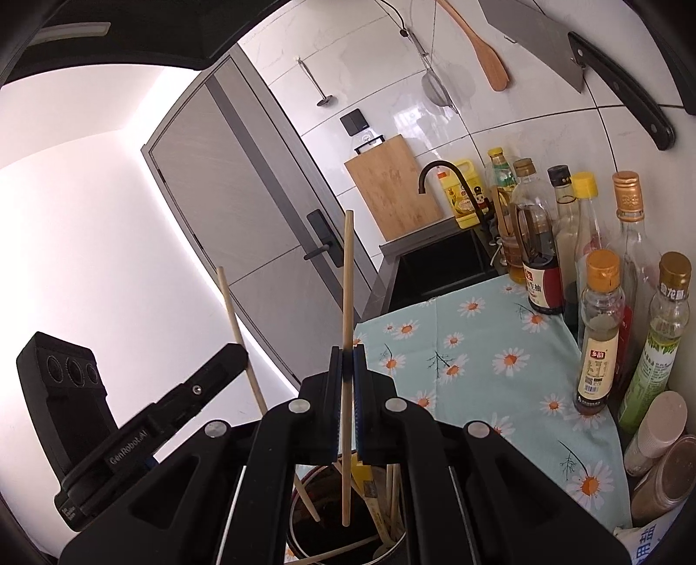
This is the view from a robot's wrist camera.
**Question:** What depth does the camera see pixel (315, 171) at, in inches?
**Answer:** It's roughly 40.9 inches from the lens.

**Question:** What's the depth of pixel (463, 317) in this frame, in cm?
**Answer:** I'd say 50.3 centimetres.

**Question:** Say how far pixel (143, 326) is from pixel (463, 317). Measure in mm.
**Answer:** Close to 1390 millimetres.

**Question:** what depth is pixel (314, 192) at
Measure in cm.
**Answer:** Maybe 109.1 centimetres.

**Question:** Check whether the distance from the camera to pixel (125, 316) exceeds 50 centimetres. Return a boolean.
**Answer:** True

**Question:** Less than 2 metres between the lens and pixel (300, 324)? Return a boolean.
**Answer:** True

